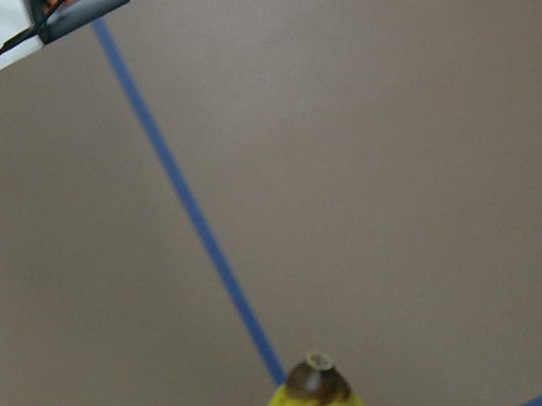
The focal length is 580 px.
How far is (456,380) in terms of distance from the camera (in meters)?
0.397

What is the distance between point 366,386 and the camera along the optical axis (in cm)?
39.7

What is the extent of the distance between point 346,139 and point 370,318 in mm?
128

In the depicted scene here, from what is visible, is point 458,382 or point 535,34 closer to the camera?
point 458,382

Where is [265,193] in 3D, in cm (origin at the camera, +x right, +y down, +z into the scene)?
(-0.4, -0.7, 41.5)

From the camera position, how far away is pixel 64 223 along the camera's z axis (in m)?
0.415

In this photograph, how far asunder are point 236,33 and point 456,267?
0.232 meters

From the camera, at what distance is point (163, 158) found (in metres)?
0.420

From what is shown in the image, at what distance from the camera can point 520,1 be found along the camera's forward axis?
43.0 centimetres

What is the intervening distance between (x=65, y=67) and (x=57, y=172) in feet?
0.262

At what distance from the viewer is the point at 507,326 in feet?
1.315

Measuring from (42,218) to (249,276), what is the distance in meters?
0.156

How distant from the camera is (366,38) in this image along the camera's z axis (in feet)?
1.405

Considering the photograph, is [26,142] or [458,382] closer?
[458,382]

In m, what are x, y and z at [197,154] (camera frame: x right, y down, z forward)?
(-0.053, -0.035, 0.419)

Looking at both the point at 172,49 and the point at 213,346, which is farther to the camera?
the point at 172,49

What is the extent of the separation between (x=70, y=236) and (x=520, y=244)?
31.8 centimetres

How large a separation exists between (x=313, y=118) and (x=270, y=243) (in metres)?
0.096

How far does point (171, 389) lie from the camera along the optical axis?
0.399 m

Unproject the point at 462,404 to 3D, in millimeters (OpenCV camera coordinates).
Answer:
(130, 137, 395)

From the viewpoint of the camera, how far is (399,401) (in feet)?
1.298
